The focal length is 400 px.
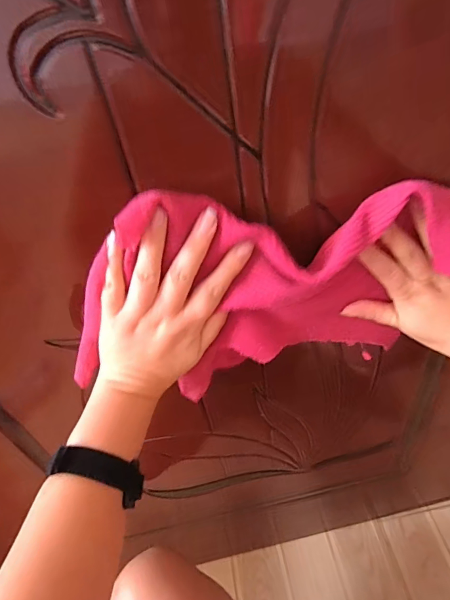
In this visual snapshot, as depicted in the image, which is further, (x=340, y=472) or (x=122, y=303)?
(x=340, y=472)

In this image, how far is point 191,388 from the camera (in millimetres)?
384

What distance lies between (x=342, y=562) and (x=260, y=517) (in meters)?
0.178

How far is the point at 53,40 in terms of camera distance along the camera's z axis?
0.213 metres

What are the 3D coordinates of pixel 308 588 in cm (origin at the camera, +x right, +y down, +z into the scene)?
(15.8, 54.6, 71.0)

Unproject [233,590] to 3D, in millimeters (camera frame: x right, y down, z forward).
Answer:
(16, 562, 732)

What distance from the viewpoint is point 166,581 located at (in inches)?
18.25

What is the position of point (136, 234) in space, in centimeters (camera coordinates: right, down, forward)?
(-5.6, -4.1, 26.5)

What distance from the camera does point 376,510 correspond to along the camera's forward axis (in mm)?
802

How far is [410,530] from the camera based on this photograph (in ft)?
2.473

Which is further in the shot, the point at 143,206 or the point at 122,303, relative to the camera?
the point at 122,303

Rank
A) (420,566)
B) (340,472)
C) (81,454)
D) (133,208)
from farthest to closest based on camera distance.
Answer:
(340,472)
(420,566)
(81,454)
(133,208)

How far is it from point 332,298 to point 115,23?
0.250 meters

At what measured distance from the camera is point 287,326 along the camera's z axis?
0.356 meters

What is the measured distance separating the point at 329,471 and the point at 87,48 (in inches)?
33.68

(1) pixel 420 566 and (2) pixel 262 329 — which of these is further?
(1) pixel 420 566

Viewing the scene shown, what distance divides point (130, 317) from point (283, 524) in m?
0.693

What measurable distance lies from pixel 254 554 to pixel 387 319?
649mm

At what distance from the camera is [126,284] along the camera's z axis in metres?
0.299

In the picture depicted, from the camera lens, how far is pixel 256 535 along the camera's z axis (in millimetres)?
791

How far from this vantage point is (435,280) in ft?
1.108

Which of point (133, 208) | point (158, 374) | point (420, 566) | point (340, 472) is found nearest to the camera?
point (133, 208)

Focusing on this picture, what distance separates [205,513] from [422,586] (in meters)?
0.431
